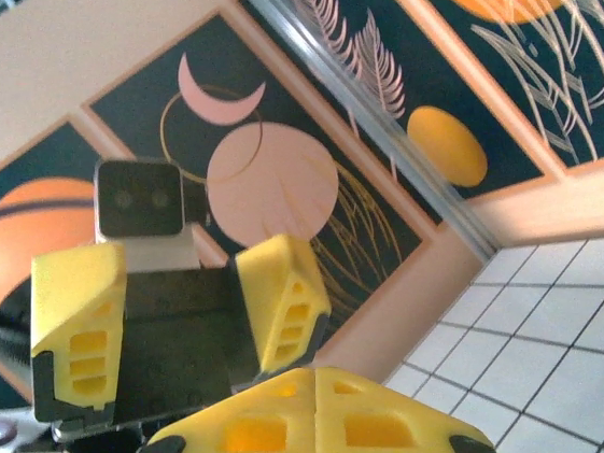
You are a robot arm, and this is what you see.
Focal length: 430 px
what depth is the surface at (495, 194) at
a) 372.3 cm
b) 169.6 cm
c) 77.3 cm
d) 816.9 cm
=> c)
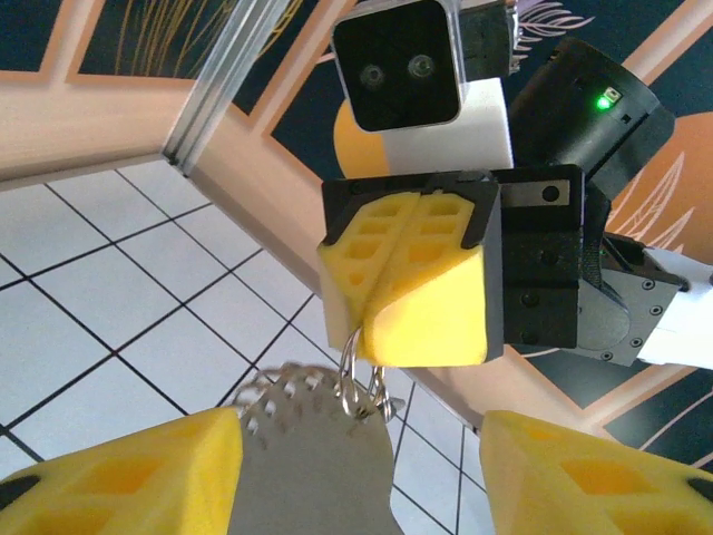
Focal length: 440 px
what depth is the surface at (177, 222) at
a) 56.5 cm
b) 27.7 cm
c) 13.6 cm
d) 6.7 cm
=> a)
